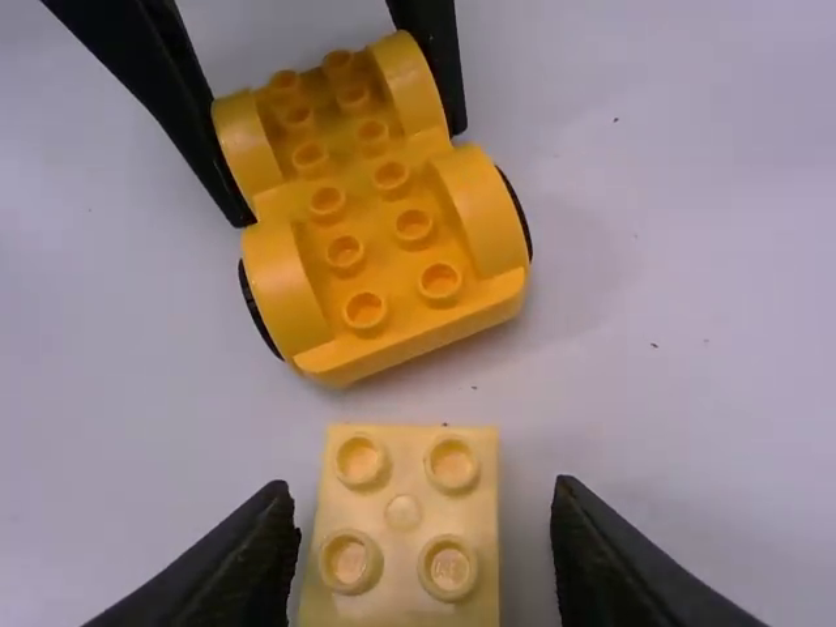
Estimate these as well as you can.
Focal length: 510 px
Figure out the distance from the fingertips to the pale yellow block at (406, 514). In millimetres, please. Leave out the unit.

8

